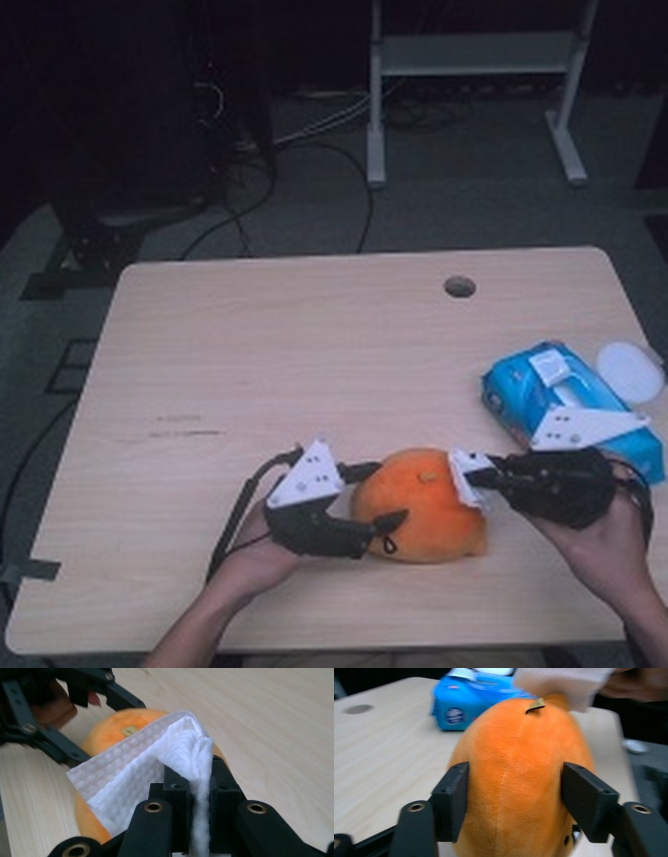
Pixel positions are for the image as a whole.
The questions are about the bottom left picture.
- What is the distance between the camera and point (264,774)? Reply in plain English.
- Approximately 241 millimetres.
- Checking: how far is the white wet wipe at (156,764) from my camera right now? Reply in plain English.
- 113 millimetres, roughly.
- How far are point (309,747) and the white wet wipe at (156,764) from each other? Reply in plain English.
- approx 220 millimetres
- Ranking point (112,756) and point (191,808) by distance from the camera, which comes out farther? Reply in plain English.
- My answer is point (112,756).
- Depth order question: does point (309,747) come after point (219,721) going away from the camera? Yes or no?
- no
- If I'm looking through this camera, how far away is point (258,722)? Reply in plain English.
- About 291 millimetres.
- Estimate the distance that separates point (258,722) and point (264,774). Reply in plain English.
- It's about 83 millimetres.
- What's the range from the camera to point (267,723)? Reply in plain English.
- That's 289 millimetres.
